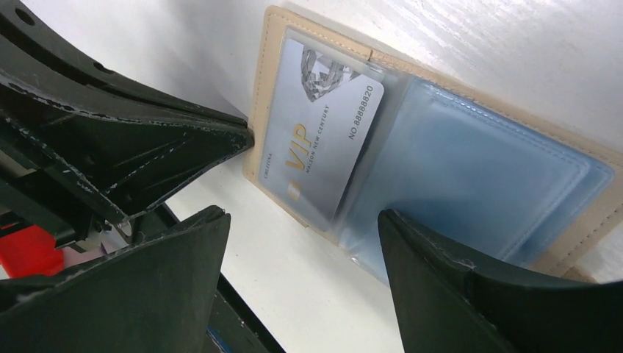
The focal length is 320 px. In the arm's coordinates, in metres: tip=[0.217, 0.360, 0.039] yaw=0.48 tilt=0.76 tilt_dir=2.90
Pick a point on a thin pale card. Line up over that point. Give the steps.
Thin pale card: pixel (328, 97)
Going straight down, the gripper lands at: (331, 195)
Error right in the image ≈ -0.004 m
Error up in the image ≈ 0.051 m
Image right, in the arm's axes = (cos(yaw), sin(yaw)) = (cos(0.48), sin(0.48)) = (0.887, 0.462)
Image up, in the arm's axes = (-sin(yaw), cos(yaw)) = (-0.462, 0.887)
Move = error right * image right + error up * image up = -0.004 * (0.887, 0.462) + 0.051 * (-0.462, 0.887) = (-0.027, 0.043) m
New position = tip + move = (0.217, 0.360) + (-0.027, 0.043) = (0.190, 0.403) m
Length of the move = sqrt((-0.027)^2 + 0.043^2) = 0.051 m
Lined up before moving (within 0.02 m)? 0.051 >= 0.02, so no
